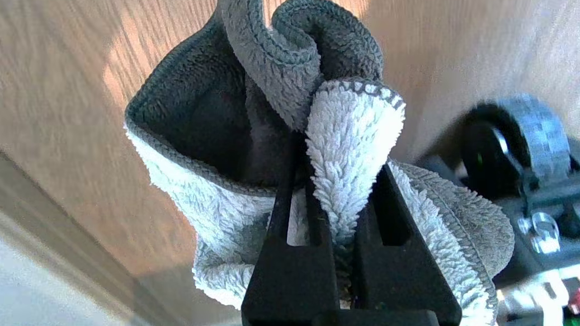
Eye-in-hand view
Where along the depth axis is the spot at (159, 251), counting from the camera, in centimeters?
Roughly 63.2 centimeters.

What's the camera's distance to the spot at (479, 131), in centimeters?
Roughly 46.6 centimeters.

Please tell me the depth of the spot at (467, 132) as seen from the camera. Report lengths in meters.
Roughly 0.492 meters.

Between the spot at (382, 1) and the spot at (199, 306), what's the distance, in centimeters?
Roughly 77.5 centimeters.

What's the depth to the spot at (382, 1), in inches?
Roughly 14.1 inches.

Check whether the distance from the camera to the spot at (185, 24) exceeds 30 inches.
No.

